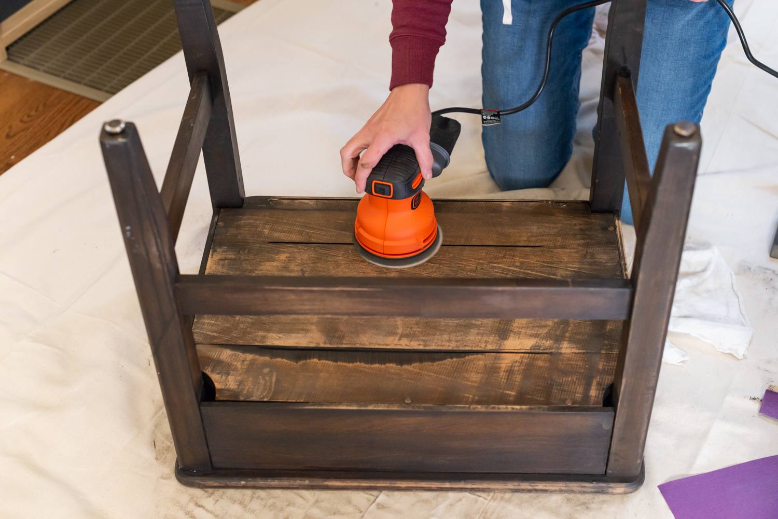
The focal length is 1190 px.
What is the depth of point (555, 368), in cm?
154.7
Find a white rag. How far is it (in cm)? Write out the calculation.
Pixel: (703, 302)
Opposite edges: (631, 225), (738, 358)
Apparent size = √((738 - 631)² + (358 - 225)²) = 171 px
Actual size ≈ 26.5 cm
Depth = focal length × actual size / apparent size = 1190 × 26.5 / 171 = 184.4 cm
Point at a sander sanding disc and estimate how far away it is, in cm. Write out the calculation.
Pixel: (404, 260)
Opposite edges: (365, 259), (440, 249)
Apparent size = √((440 - 365)² + (259 - 249)²) = 76 px
Actual size ≈ 10.4 cm
Depth = focal length × actual size / apparent size = 1190 × 10.4 / 76 = 162.8 cm
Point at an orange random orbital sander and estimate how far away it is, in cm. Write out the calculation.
Pixel: (402, 204)
Opposite edges: (379, 265), (438, 115)
Apparent size = √((438 - 379)² + (265 - 115)²) = 161 px
Actual size ≈ 22.1 cm
Depth = focal length × actual size / apparent size = 1190 × 22.1 / 161 = 163.3 cm
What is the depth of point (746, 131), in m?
2.197
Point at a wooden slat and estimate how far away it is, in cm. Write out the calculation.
Pixel: (403, 297)
Opposite edges: (176, 294), (630, 300)
Apparent size = √((630 - 176)² + (300 - 294)²) = 454 px
Actual size ≈ 52.6 cm
Depth = focal length × actual size / apparent size = 1190 × 52.6 / 454 = 137.9 cm
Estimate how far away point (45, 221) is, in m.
2.047
